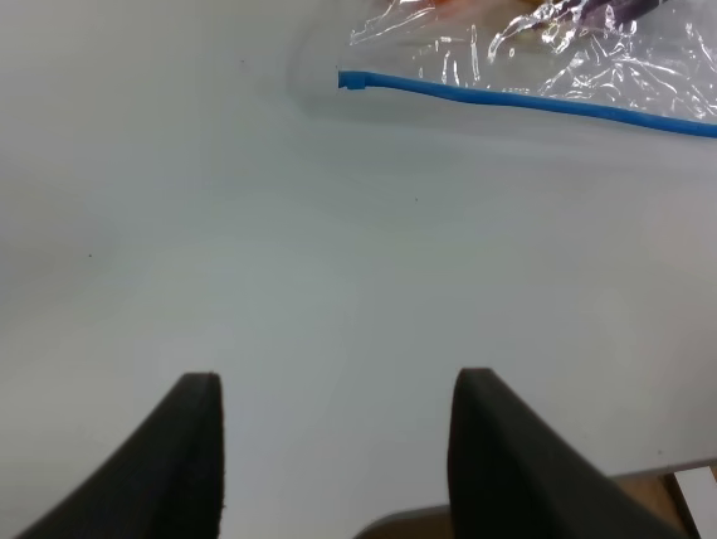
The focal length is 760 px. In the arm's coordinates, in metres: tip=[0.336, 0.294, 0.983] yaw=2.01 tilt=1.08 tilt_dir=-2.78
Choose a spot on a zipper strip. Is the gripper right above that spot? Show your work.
Zipper strip: at (516, 102)
Spot straight below the gripper: below the image
Error right in the image ≈ 0.159 m
Error up in the image ≈ 0.336 m
Image right, in the arm's axes = (cos(yaw), sin(yaw)) = (cos(2.01), sin(2.01)) = (-0.425, 0.905)
Image up, in the arm's axes = (-sin(yaw), cos(yaw)) = (-0.905, -0.425)
Move = error right × image right + error up × image up = 0.159 × (-0.425, 0.905) + 0.336 × (-0.905, -0.425) = (-0.372, 0.001) m
Goal = tip + move = (0.336, 0.294) + (-0.372, 0.001) = (-0.036, 0.295) m
Length of the move = √((-0.372)² + 0.001²) = 0.372 m
Lined up (within 0.02 m)? 0.372 ≥ 0.02, so no
